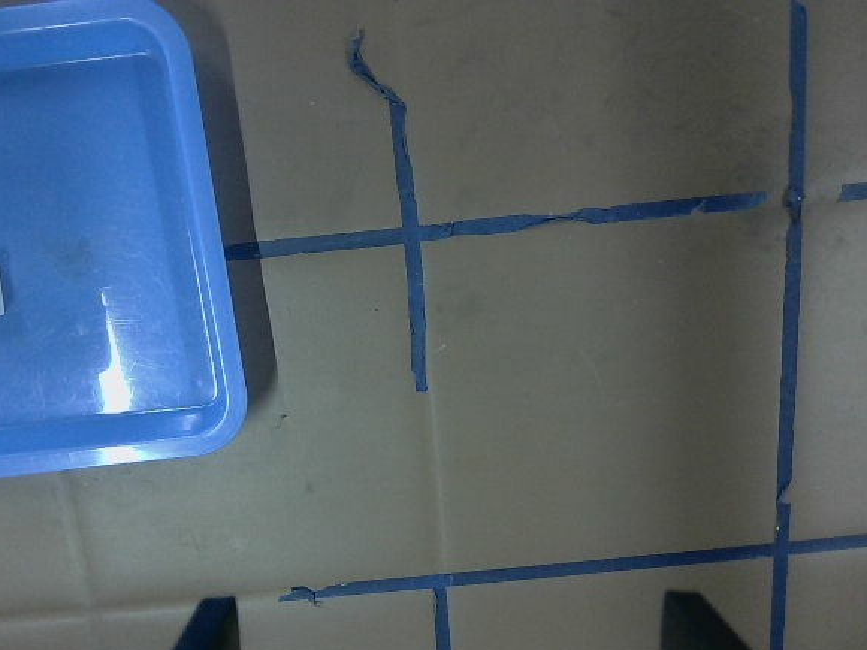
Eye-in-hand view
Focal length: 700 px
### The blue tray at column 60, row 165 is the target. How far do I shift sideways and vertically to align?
21.5 centimeters left, 14.5 centimeters up.

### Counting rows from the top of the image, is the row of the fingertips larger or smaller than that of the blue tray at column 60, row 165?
Larger.

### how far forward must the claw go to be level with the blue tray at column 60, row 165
27.7 centimeters.

